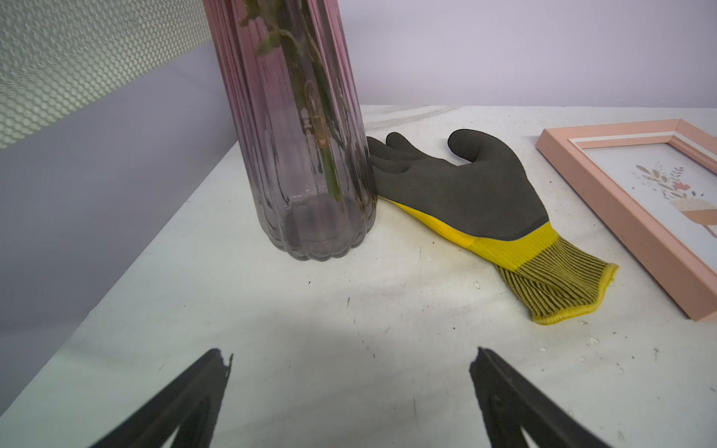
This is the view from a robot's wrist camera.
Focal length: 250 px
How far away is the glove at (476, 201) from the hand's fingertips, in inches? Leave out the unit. 6.3
